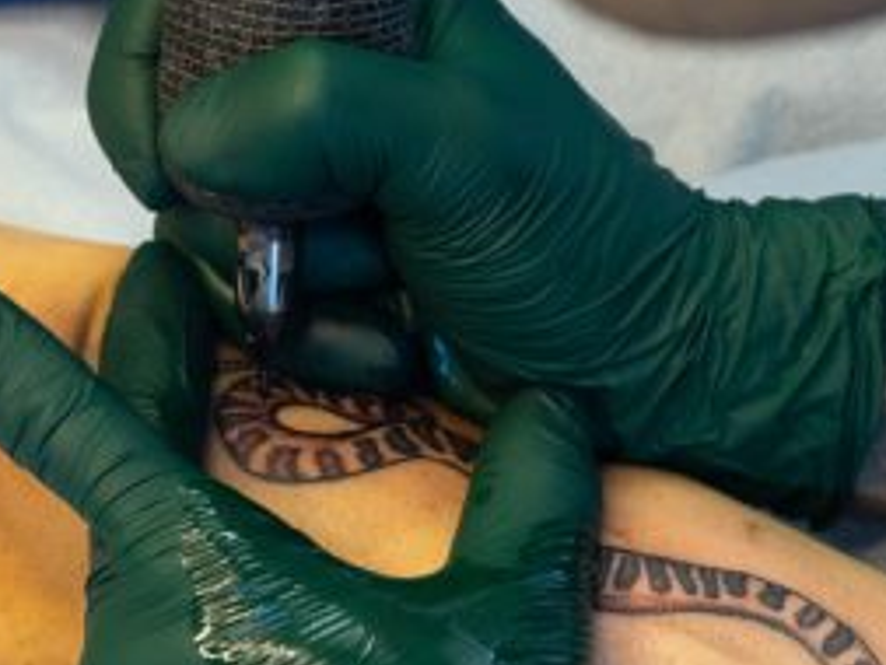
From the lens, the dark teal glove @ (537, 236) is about 26.8 in away.
